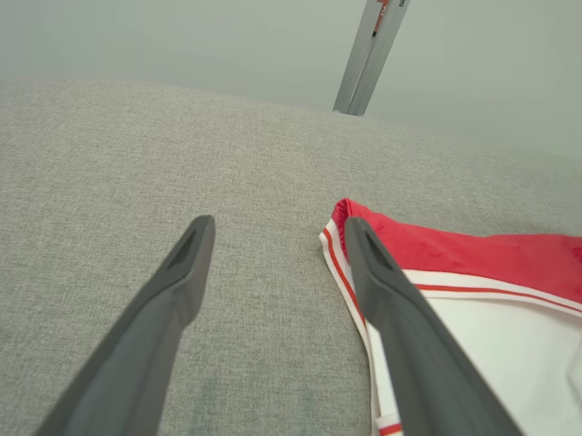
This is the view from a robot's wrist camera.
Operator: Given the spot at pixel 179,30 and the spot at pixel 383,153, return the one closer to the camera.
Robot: Should be the spot at pixel 383,153.
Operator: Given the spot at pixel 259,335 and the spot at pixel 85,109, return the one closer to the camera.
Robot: Should be the spot at pixel 259,335.
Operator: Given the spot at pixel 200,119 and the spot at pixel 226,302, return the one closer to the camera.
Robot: Should be the spot at pixel 226,302.
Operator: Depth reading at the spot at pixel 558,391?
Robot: That's 18.9 centimeters.
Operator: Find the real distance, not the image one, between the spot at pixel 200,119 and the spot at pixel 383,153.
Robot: About 20.0 centimeters apart.
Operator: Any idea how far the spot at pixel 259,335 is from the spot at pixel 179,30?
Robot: 63.8 centimeters
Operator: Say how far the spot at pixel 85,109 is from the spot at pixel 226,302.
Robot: Around 26.0 centimeters.
